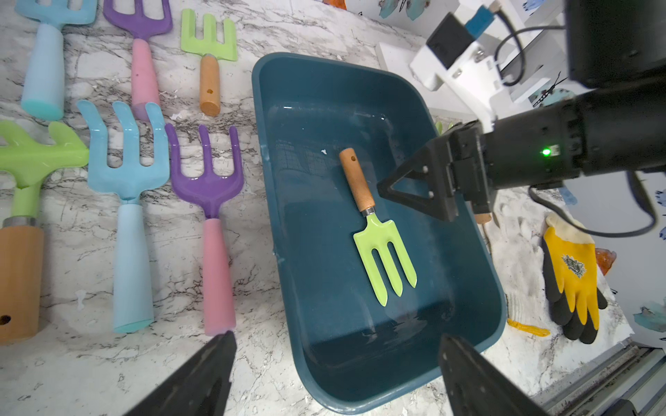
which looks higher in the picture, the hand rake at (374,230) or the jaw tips the hand rake at (374,230)
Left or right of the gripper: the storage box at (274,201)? left
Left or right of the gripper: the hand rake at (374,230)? right
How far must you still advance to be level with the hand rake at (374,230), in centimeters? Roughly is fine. 20
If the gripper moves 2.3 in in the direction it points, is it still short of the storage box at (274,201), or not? yes
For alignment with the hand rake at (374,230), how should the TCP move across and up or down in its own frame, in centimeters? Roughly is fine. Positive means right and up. 5, -7
